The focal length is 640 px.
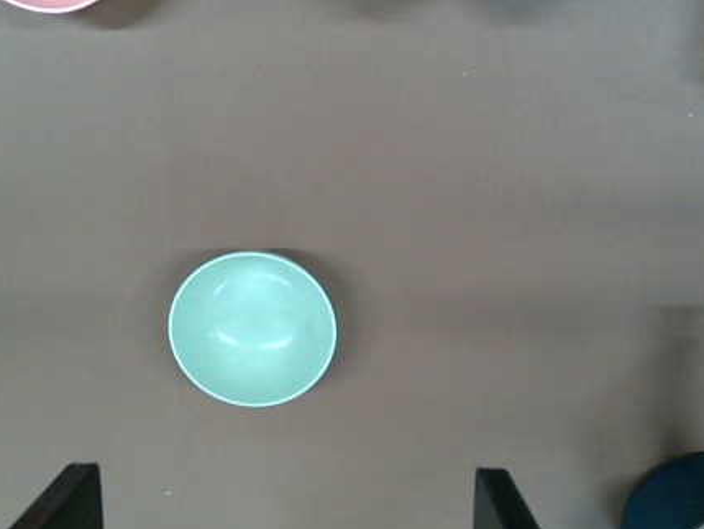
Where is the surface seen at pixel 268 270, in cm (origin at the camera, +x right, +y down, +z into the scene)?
(-7.2, 0.5, 54.4)

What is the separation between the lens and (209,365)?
1.783ft

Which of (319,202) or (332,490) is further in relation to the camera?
(332,490)

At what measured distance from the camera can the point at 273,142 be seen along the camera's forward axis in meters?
0.515

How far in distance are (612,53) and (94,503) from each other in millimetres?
497

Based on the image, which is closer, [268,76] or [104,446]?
[268,76]

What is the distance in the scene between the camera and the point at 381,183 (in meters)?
0.529

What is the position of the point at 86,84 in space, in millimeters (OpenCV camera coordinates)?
(-212, -143, 495)

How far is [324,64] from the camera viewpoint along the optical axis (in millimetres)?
497

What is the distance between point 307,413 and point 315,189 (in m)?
0.213

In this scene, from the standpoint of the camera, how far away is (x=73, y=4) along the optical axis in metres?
0.432

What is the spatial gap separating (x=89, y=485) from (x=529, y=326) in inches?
19.05

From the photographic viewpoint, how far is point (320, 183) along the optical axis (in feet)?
1.731

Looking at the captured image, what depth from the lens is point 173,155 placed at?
51.6cm

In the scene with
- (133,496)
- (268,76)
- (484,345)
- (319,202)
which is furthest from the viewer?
(133,496)

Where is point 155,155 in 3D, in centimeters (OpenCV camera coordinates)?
(-16.2, -9.0, 51.5)

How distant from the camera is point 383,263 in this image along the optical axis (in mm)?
552

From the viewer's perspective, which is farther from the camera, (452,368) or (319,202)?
(452,368)

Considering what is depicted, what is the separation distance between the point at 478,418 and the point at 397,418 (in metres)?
0.076

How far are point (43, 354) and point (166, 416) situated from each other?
125mm

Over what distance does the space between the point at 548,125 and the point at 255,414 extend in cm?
36.5

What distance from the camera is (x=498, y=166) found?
0.528 m

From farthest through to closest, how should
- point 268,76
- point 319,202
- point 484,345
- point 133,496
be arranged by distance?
point 133,496
point 484,345
point 319,202
point 268,76
